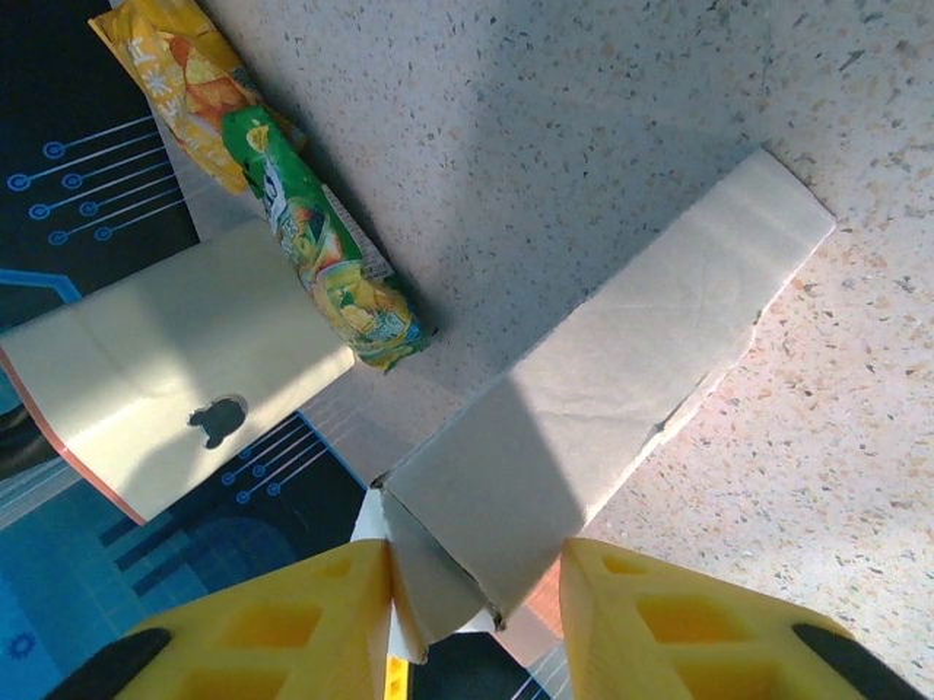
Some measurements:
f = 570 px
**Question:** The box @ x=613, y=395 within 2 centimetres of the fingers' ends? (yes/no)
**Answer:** No.

